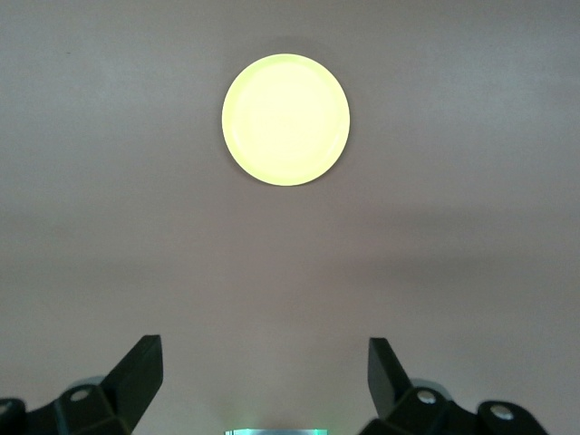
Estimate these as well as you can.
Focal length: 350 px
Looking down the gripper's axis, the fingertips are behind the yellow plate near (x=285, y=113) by 14.6 in.
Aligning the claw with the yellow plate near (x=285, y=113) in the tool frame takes 0.1 in right and 6.8 in up.
